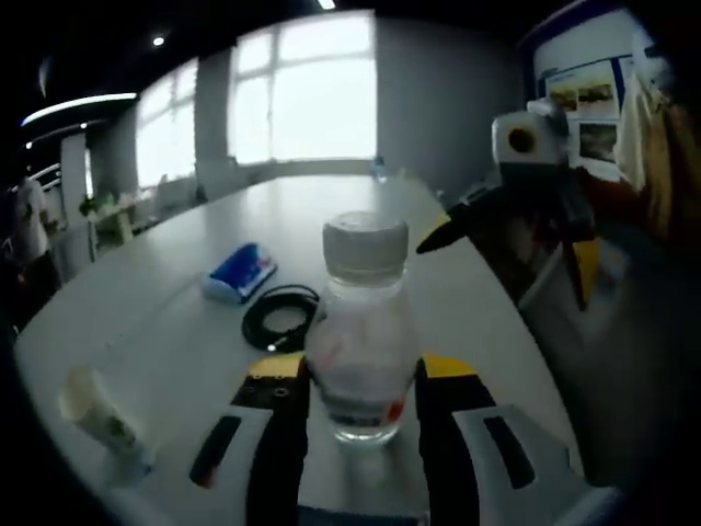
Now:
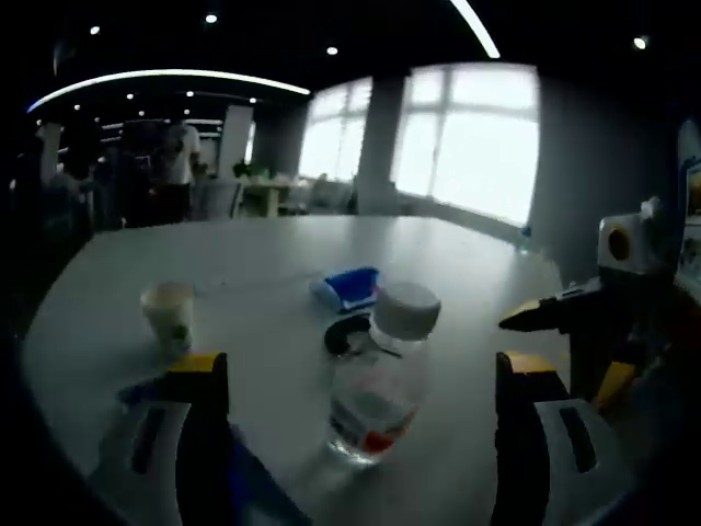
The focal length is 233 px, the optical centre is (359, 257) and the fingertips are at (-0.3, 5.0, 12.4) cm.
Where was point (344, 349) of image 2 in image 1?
[270, 337]
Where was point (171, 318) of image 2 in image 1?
[96, 414]
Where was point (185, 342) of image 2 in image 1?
[127, 434]
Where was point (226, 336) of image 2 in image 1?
[151, 394]
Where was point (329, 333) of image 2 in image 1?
[244, 330]
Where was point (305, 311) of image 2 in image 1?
[207, 320]
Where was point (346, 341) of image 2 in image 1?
[266, 328]
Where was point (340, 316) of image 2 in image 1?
[244, 305]
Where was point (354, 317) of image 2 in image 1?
[258, 300]
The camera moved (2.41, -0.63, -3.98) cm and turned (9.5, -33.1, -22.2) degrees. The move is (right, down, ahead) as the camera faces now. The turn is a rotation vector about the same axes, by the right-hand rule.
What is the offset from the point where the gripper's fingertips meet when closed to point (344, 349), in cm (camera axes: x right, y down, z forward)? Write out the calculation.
Match in image 1: (270, 337)
Lens distortion: too large to triangulate
Depth ≈ 29.3 cm
Right of the camera ≈ -2.0 cm
Down from the camera ≈ 12.2 cm
Offset = (right, down, depth) − fingertips = (-2.0, 12.2, 29.3) − (-0.3, 5.0, 12.4) = (-1.7, 7.2, 16.9) cm
Between the fingers? no
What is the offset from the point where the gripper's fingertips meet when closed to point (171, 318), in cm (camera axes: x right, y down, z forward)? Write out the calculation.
Match in image 1: (96, 414)
Lens distortion: too large to triangulate
Depth ≈ 18.3 cm
Right of the camera ≈ -20.3 cm
Down from the camera ≈ 6.6 cm
Offset = (right, down, depth) − fingertips = (-20.3, 6.6, 18.3) − (-0.3, 5.0, 12.4) = (-20.0, 1.6, 5.9) cm
Between the fingers? no
